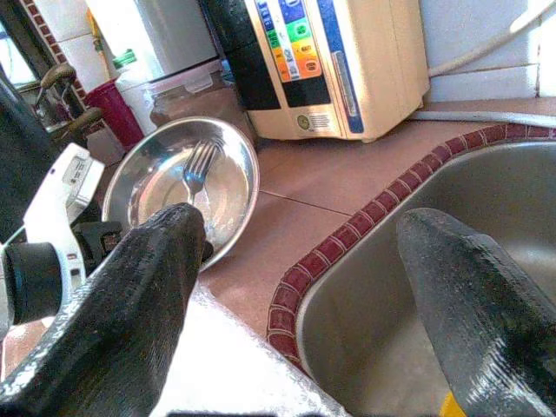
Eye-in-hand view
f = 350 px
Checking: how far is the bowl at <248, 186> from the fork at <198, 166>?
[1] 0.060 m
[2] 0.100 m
[1] 0.060 m
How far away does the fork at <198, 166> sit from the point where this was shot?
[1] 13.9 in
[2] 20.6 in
[1] 13.9 in
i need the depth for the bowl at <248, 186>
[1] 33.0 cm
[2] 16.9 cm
[1] 33.0 cm
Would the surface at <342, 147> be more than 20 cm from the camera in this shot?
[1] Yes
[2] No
[1] Yes
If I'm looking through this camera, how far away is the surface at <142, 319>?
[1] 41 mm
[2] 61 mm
[2] 61 mm
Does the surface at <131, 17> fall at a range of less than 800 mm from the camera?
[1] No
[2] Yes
[2] Yes
